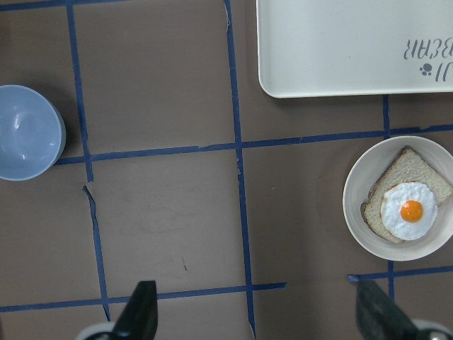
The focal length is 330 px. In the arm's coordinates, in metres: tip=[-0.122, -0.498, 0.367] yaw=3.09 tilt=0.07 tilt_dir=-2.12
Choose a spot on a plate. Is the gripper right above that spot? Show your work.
Plate: pixel (354, 205)
Where the gripper would land: (230, 195)
Error right in the picture ≈ 0.197 m
Error up in the picture ≈ -0.020 m
Picture right, in the arm's axes = (cos(yaw), sin(yaw)) = (cos(3.09), sin(3.09)) = (-0.999, 0.052)
Picture up, in the arm's axes = (-sin(yaw), cos(yaw)) = (-0.052, -0.999)
Move = error right × picture right + error up × picture up = 0.197 × (-0.999, 0.052) + (-0.020) × (-0.052, -0.999) = (-0.196, 0.030) m
New position = tip + move = (-0.122, -0.498) + (-0.196, 0.030) = (-0.318, -0.468) m
Length of the move = √((-0.196)² + 0.030²) = 0.198 m
Lined up (within 0.02 m)? 0.198 ≥ 0.02, so no
